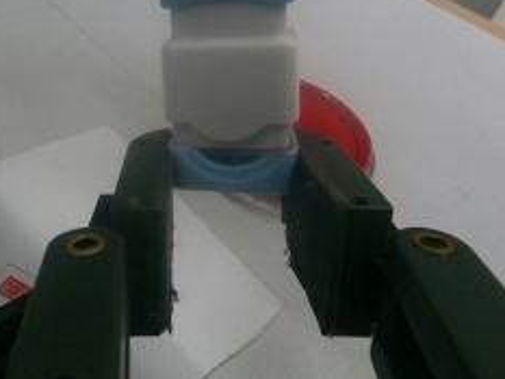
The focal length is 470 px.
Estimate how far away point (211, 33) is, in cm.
8.4
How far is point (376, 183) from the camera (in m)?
0.213
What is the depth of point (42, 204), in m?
0.167
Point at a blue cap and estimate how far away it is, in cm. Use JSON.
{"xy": [232, 170], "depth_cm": 8.7}
